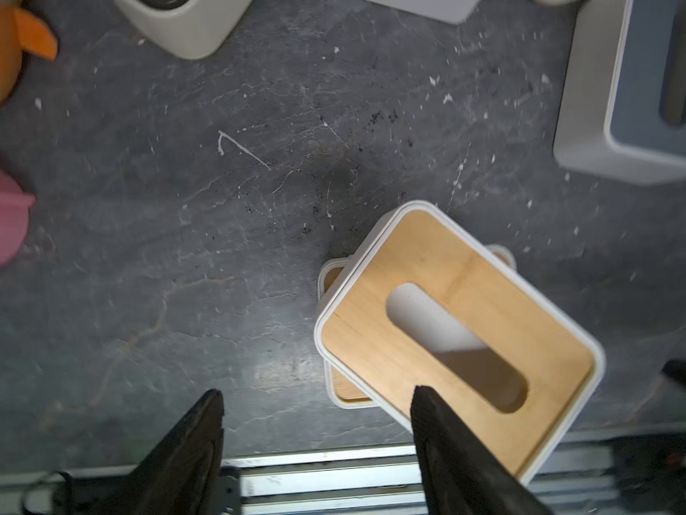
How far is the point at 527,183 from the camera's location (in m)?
0.334

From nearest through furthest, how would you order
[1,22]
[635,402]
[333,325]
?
[333,325]
[1,22]
[635,402]

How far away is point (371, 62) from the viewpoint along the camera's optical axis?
12.50 inches

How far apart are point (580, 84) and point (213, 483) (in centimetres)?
43.2

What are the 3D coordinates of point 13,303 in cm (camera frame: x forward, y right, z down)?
(29.6, -37.2, 4.8)

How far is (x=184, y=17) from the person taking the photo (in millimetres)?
235

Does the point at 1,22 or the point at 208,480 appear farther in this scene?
the point at 1,22

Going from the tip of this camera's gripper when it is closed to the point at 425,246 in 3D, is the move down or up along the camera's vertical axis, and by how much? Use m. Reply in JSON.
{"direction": "up", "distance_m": 0.054}

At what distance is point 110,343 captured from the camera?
0.998 feet

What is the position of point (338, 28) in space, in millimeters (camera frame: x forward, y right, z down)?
(314, -6, -240)

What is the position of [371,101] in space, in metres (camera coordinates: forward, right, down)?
(0.319, 0.031, -0.164)

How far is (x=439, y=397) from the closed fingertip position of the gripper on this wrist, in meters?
0.038

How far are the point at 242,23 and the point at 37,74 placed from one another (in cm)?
24.0

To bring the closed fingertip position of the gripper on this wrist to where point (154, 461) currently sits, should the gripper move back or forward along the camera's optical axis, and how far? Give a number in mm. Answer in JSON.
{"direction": "back", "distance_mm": 34}

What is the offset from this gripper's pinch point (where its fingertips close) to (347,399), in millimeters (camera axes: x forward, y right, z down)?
(219, 12, 95)

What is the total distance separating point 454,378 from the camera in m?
0.211

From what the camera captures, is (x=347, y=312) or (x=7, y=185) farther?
(x=7, y=185)

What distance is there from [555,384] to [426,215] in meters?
0.142

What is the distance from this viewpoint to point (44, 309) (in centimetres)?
29.8

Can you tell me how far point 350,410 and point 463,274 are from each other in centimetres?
20.0

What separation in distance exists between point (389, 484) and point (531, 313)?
0.783ft

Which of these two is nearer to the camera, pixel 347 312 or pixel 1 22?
pixel 347 312

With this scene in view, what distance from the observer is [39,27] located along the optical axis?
0.888 ft

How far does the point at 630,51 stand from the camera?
11.02 inches

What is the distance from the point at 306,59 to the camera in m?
0.312

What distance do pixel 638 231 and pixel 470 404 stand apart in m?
0.297

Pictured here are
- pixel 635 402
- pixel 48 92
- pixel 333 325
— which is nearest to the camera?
pixel 333 325
